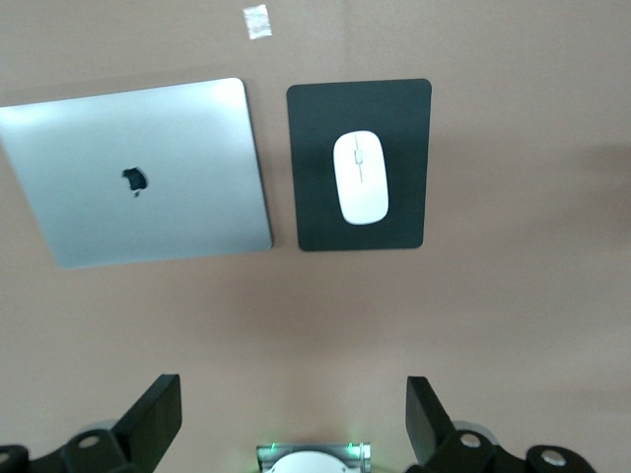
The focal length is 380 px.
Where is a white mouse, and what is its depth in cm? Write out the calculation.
Location: (358, 153)
Opposite edges: (354, 132), (367, 223)
Size in pixels = √((367 - 354)² + (223 - 132)²) = 92 px
True size ≈ 11.1 cm
Depth = focal length · true size / size in pixels = 380 · 11.1 / 92 = 45.8 cm
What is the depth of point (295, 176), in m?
0.471
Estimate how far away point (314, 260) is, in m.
0.517
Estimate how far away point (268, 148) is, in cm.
45.9
